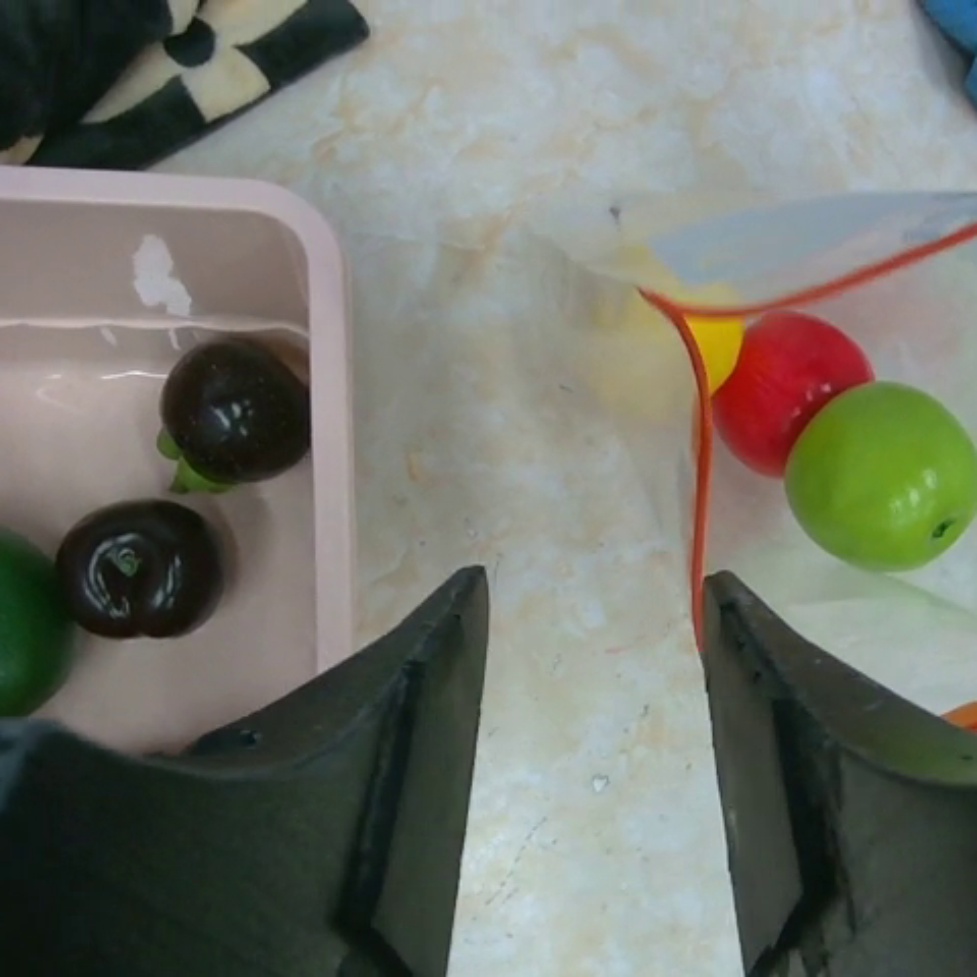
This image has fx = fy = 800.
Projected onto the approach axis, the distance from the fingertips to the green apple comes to 10.1 cm.
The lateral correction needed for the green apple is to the right.
